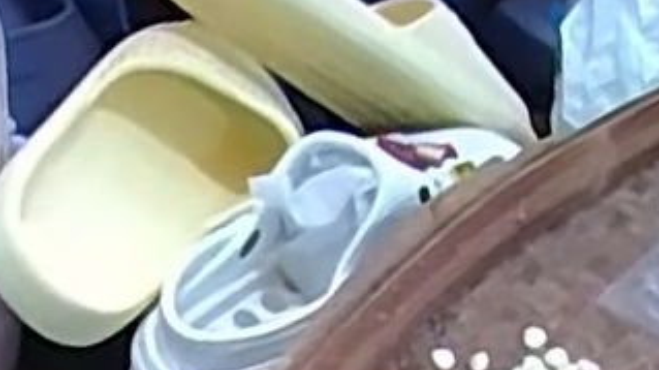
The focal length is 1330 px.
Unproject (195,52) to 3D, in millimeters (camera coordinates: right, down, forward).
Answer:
(-66, -65, 658)

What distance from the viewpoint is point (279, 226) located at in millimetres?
625

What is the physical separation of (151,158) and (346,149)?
10.0 cm

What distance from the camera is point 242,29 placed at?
69.0 centimetres

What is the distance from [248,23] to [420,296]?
0.196 m

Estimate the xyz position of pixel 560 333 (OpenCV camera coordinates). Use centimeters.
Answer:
(10.7, 6.9, 60.9)

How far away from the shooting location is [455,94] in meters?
0.722

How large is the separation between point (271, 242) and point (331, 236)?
39mm

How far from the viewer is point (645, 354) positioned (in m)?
0.596

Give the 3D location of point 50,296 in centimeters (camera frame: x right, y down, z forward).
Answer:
(-11.2, 4.5, 53.5)

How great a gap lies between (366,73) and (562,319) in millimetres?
177

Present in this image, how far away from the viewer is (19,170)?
0.558 metres

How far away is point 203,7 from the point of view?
677 millimetres

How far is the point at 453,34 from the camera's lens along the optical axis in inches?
27.64

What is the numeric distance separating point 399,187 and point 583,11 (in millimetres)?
224

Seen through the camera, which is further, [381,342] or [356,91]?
[356,91]

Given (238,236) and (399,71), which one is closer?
(238,236)

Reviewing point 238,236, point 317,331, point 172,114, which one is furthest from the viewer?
point 172,114

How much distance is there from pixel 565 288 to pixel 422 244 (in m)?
0.103

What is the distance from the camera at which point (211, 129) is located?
69.7 cm

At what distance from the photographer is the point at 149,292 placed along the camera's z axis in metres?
0.576

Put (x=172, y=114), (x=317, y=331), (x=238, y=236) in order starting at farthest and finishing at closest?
(x=172, y=114) → (x=238, y=236) → (x=317, y=331)

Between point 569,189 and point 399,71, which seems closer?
point 569,189
